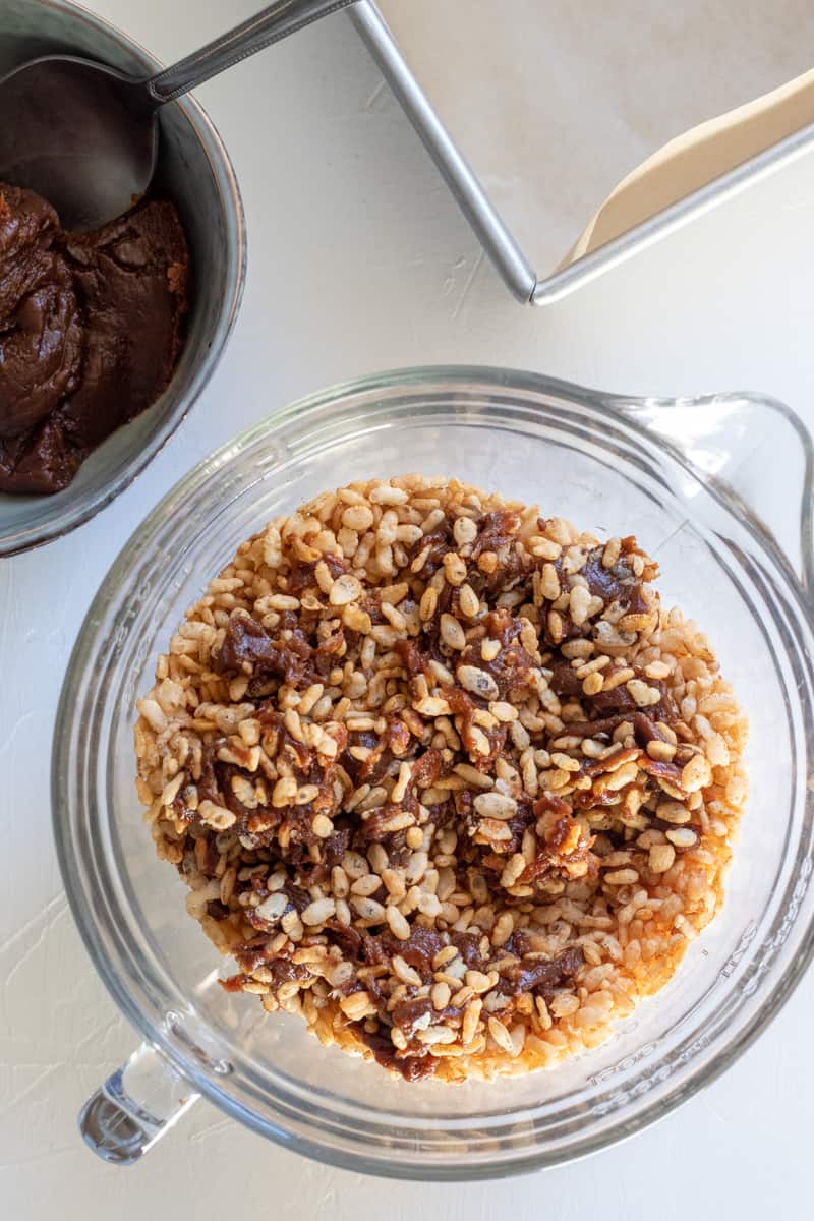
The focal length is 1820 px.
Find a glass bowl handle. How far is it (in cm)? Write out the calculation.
Location: (134, 1107)
Edges: (94, 1152), (172, 1067)
Apparent size = sqrt((172 - 94)**2 + (1152 - 1067)**2) = 115 px
True size ~ 2.9 cm
Depth = focal length * true size / apparent size = 1820 * 2.9 / 115 = 45.9 cm
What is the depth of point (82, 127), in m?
0.487
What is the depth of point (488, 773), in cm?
44.2
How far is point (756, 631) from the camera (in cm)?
49.2
